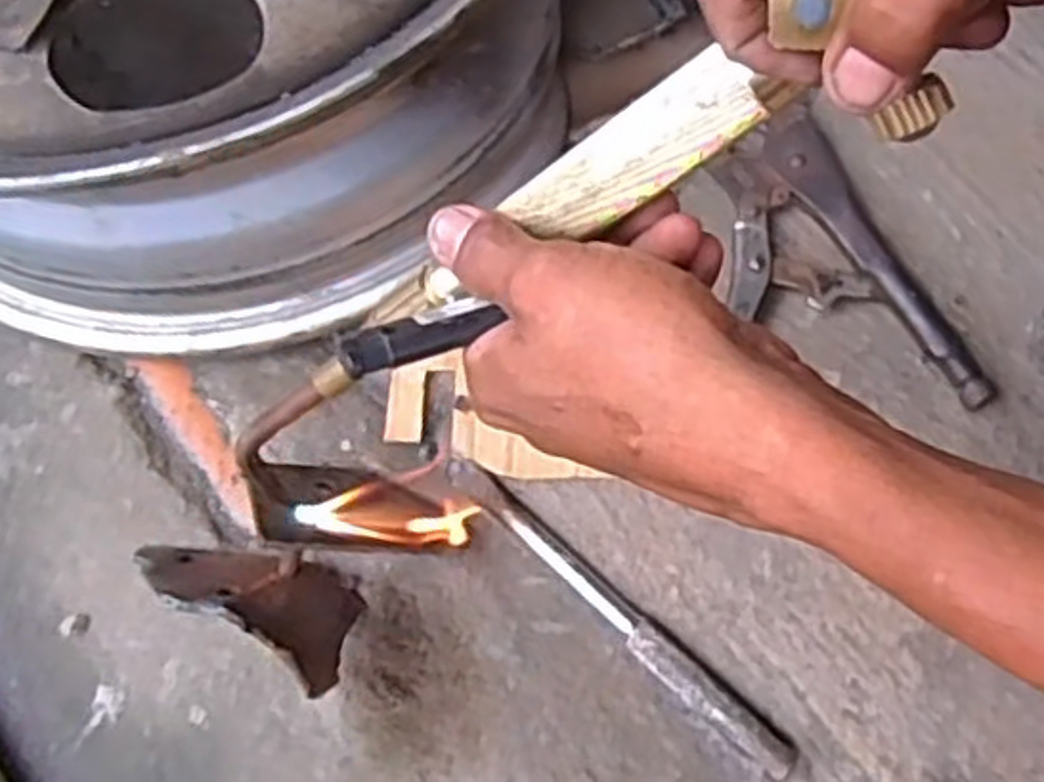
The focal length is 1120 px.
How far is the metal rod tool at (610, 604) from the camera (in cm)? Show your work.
Edges: (461, 470), (794, 770)
Physical size across the view: about 20.5 cm
Size in pixels = sqrt((794 - 461)^2 + (770 - 470)^2) = 448 px
Distance = focal length * physical size / size in pixels = 1120 * 20.5 / 448 = 51.2 cm
